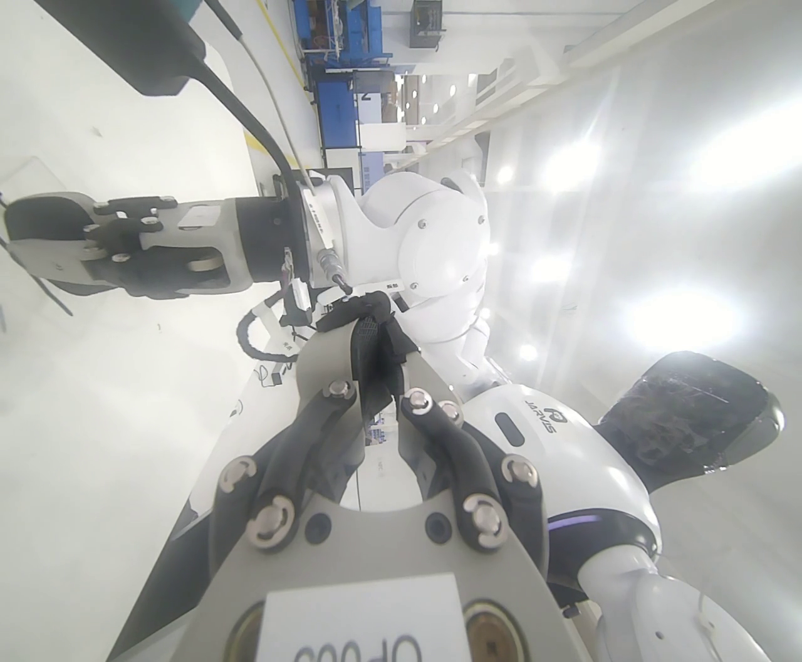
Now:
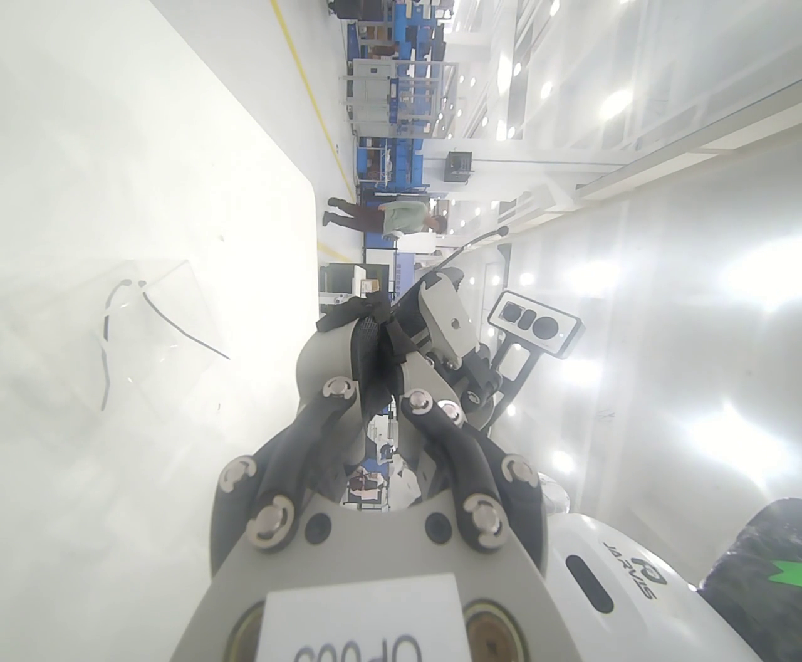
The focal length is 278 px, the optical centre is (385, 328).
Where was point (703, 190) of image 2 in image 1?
[701, 47]
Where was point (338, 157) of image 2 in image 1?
[270, 16]
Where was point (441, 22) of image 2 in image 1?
out of view
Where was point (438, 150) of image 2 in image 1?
[399, 2]
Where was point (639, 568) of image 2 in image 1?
[548, 414]
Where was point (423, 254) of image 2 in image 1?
[392, 152]
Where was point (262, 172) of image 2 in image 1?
hidden
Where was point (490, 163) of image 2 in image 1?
[464, 18]
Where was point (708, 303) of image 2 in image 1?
[678, 188]
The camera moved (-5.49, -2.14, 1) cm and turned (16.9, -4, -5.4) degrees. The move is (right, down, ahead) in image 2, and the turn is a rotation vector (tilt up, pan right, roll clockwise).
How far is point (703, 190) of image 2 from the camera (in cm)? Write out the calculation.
Match in image 1: (701, 47)
Lens distortion: small
With the camera's turn undone = (701, 47) rotated by (-16.9, 4, 5.4) degrees = (696, 189)
Parallax in x = 696 - 703 = -7 px, too small to triangulate
Depth ≈ 311.5 cm
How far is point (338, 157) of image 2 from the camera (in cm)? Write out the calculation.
Match in image 1: (270, 16)
Lens distortion: small
With the camera's turn undone = (270, 16) rotated by (-16.9, 4, 5.4) degrees = (334, 156)
Parallax in x = 334 - 338 = -4 px, too small to triangulate
Depth ≈ 396.7 cm
